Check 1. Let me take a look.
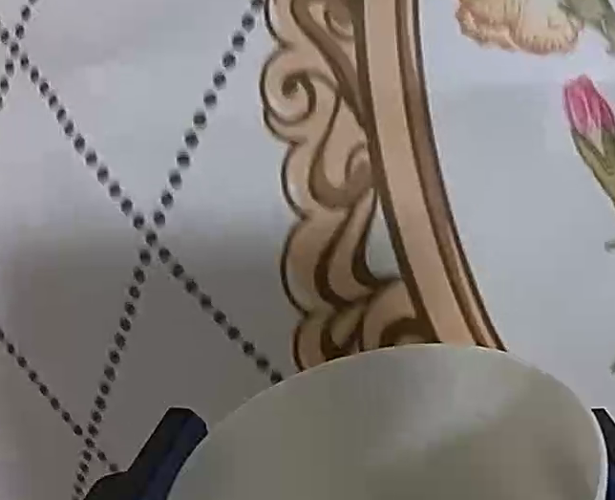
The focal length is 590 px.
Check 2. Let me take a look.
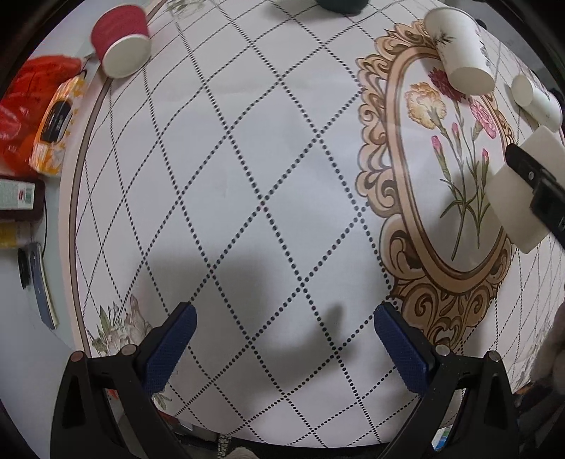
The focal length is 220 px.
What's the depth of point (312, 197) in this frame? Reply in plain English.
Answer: Somewhere near 14.7 cm.
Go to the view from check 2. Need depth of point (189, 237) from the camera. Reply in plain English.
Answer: It's about 15.5 cm away.
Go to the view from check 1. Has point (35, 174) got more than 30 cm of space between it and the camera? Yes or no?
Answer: no
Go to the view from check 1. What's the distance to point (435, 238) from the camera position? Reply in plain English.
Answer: Maybe 15.5 cm.
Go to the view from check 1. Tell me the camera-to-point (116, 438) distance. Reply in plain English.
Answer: Approximately 18.5 cm.
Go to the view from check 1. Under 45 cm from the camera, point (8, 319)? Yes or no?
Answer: yes
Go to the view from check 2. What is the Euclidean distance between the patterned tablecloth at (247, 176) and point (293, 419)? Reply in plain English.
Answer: About 22.3 cm, straight-line.
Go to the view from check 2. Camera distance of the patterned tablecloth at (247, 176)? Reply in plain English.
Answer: The camera is 14.9 cm from the patterned tablecloth at (247, 176).
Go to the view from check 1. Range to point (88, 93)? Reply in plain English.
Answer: Its depth is about 16.3 cm.
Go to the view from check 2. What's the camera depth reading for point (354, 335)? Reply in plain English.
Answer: That's 14.8 cm.
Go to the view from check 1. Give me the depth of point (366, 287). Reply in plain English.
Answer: Approximately 16.1 cm.
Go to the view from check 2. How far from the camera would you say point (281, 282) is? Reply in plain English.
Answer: About 15.1 cm.
